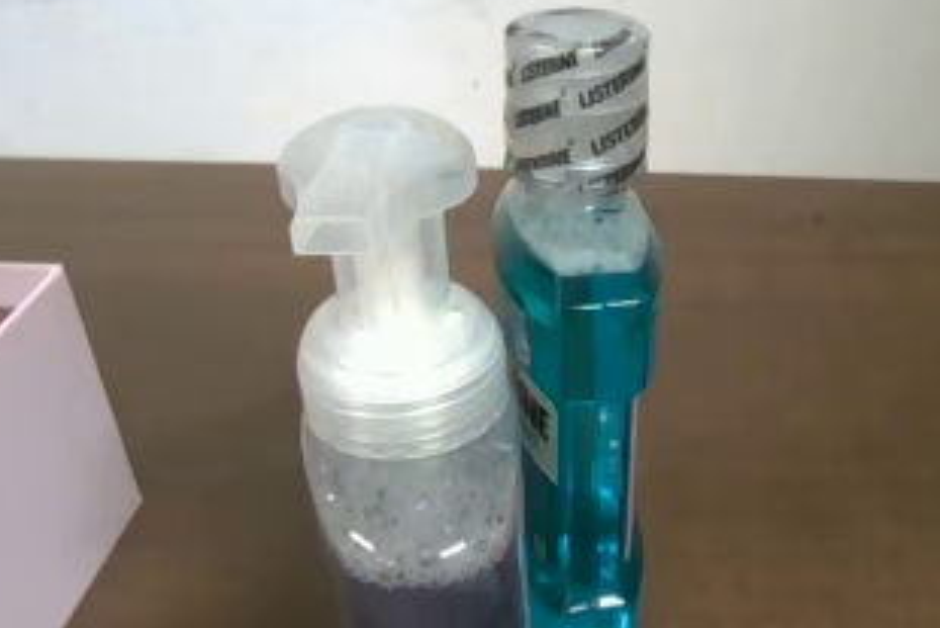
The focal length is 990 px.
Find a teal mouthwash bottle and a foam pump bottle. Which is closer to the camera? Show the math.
Teal mouthwash bottle: pixel (574, 222), depth ≈ 21.4 cm
Foam pump bottle: pixel (404, 383), depth ≈ 18.1 cm
Depths: 18.1 < 21.4
Closer to the camera: foam pump bottle
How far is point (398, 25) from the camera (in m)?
0.55
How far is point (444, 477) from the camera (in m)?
0.19
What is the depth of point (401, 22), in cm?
55.4
